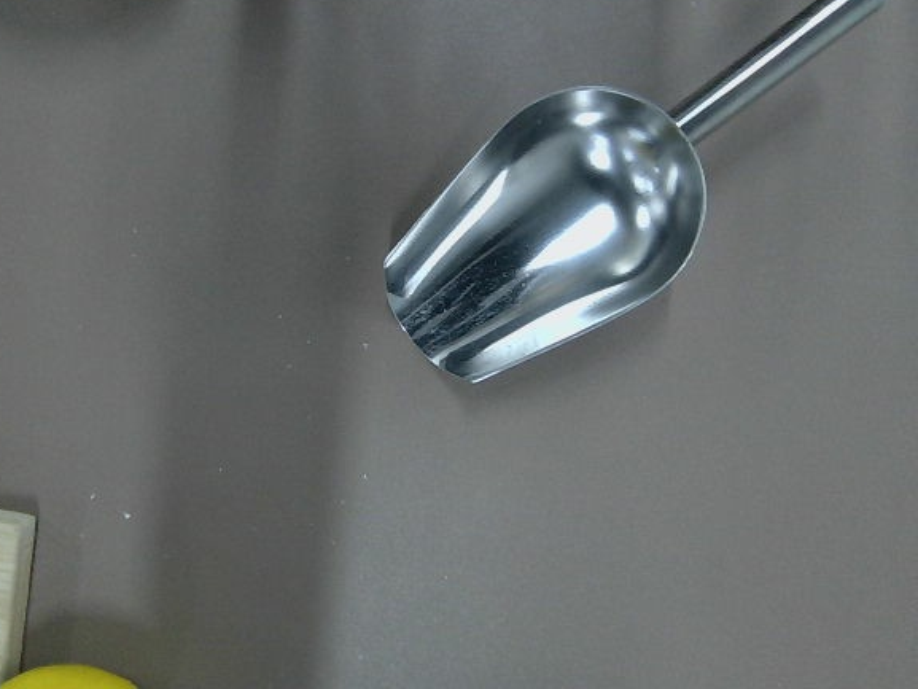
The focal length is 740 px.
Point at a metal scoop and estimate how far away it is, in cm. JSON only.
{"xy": [554, 228], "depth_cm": 32.8}
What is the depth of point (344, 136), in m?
0.358
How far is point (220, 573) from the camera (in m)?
0.359
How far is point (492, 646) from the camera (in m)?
0.353
